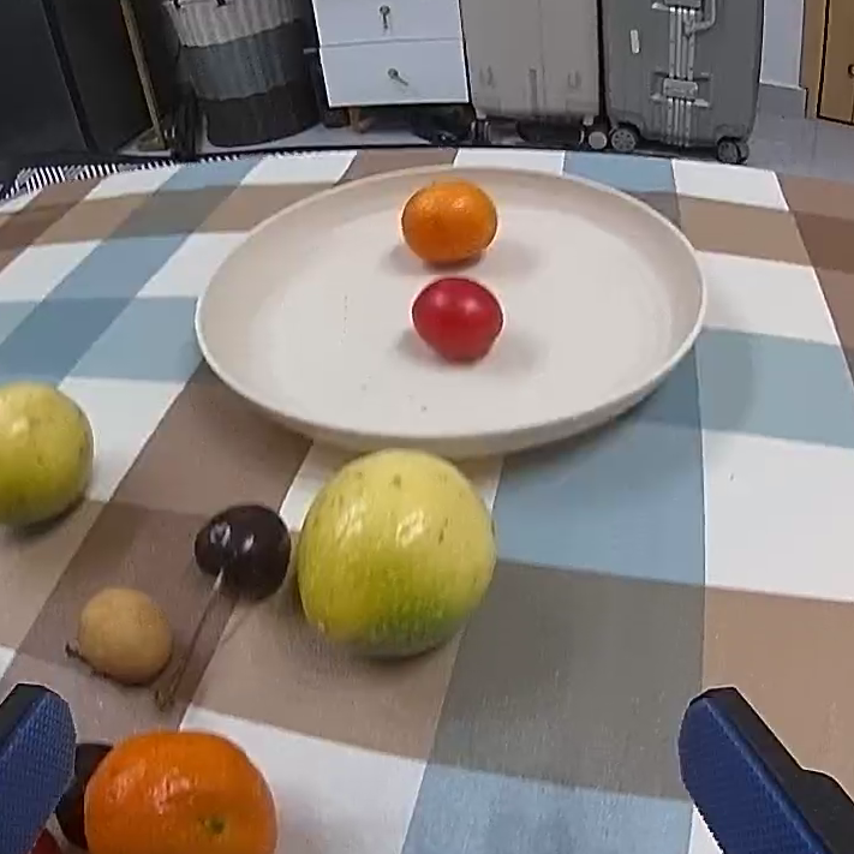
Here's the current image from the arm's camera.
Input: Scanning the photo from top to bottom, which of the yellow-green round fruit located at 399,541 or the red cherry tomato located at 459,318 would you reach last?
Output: the yellow-green round fruit
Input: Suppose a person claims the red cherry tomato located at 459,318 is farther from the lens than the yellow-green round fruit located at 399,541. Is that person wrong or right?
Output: right
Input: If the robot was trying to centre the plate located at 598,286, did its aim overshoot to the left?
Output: yes
